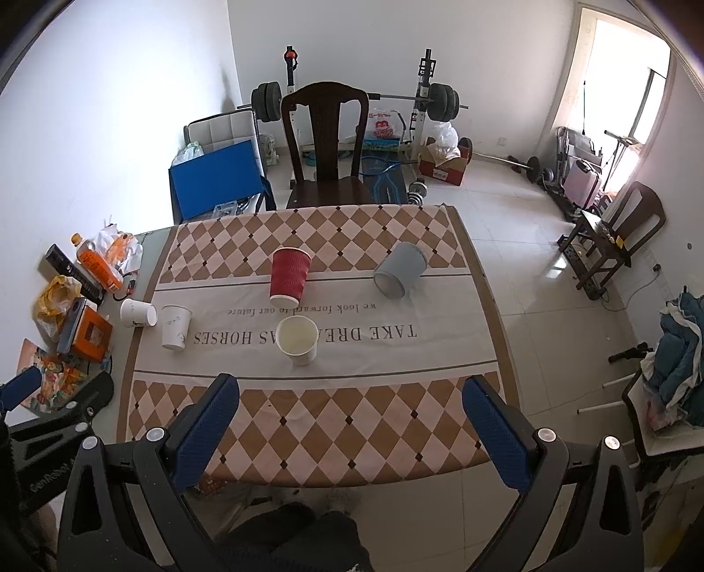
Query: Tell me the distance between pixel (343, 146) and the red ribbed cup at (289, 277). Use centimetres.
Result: Roughly 193.6 cm.
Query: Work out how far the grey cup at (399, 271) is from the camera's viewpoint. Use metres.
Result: Somewhere near 0.540 m.
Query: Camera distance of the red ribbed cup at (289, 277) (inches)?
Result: Roughly 21.4 in from the viewpoint.
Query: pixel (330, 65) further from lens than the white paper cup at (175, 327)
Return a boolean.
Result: True
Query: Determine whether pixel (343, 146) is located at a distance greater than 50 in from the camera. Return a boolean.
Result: True
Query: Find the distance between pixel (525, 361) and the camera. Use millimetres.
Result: Looks like 1220 mm.
